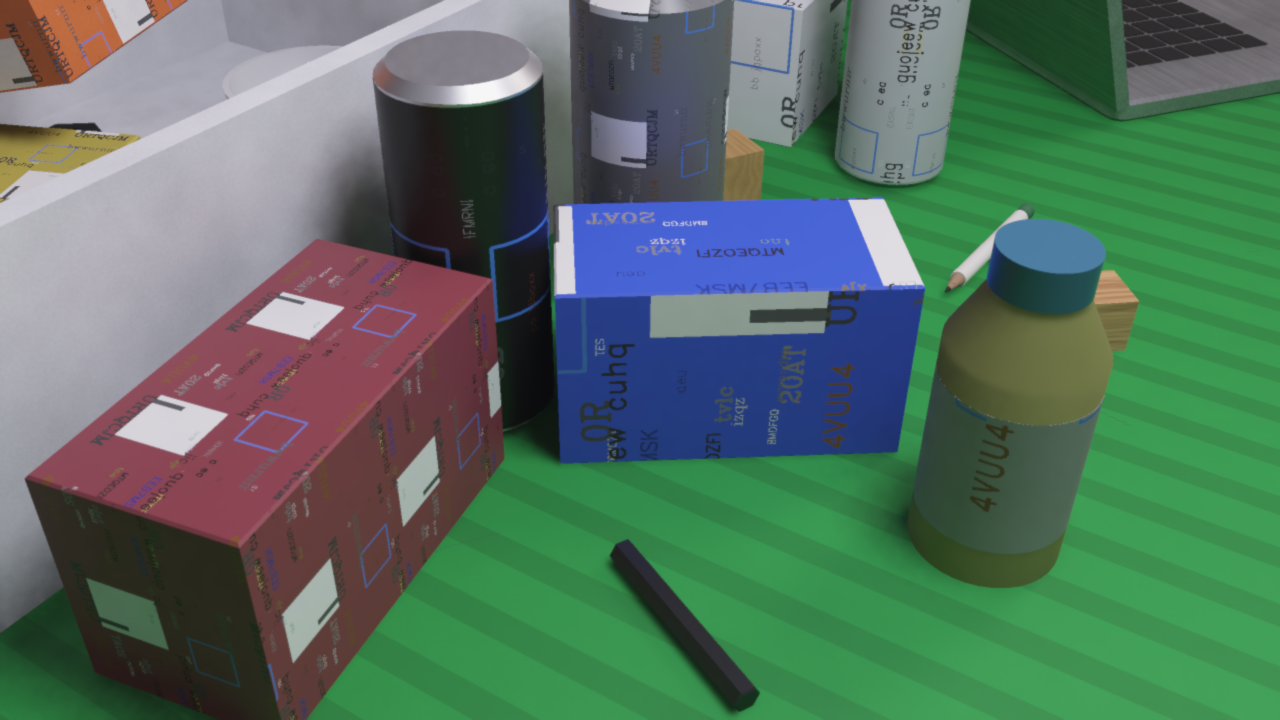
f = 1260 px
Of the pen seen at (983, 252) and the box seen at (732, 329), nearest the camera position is the box.
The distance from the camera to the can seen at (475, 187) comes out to 15.3 inches.
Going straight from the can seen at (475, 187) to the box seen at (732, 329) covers 3.7 inches.
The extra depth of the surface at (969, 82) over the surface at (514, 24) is 8.6 inches.
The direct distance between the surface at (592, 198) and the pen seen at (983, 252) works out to 7.1 inches.
